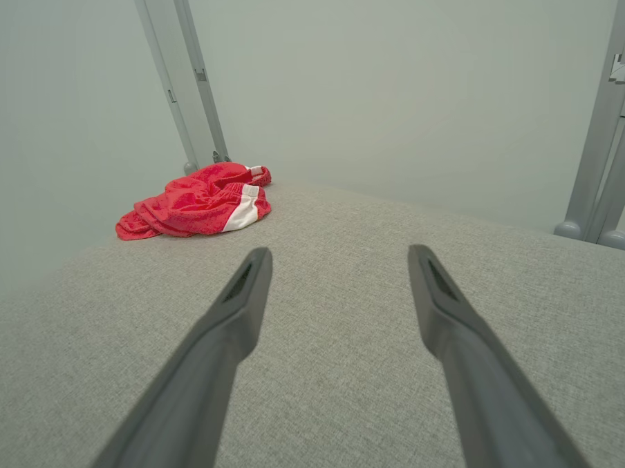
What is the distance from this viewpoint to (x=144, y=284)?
1.125ft

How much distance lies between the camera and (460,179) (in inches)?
25.67

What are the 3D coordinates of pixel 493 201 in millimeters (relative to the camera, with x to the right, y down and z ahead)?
(344, -61, 628)

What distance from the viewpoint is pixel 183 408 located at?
62 millimetres

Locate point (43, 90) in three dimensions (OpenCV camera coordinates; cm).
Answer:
(-59.0, -31.6, 75.1)

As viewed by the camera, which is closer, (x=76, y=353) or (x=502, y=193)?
(x=76, y=353)

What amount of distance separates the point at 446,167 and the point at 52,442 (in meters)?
0.67

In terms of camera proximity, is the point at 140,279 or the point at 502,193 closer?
the point at 140,279

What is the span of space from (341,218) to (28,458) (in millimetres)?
325

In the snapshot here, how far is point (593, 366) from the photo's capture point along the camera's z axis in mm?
194

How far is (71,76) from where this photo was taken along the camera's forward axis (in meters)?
0.79

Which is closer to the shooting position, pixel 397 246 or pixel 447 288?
pixel 447 288

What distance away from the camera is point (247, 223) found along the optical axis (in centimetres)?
41.1

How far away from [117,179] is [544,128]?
3.230 ft

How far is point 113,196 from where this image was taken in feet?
3.07

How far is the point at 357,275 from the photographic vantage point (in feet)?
0.98

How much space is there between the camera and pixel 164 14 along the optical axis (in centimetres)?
91.5

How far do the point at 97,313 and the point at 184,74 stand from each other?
905 mm

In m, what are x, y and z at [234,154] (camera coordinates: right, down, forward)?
(-0.252, -0.258, 1.119)

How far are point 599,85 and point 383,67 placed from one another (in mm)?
353

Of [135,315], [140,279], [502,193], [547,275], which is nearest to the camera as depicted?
[547,275]

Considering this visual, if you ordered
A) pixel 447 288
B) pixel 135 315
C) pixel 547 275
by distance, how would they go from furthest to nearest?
1. pixel 135 315
2. pixel 547 275
3. pixel 447 288

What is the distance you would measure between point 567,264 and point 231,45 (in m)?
0.92
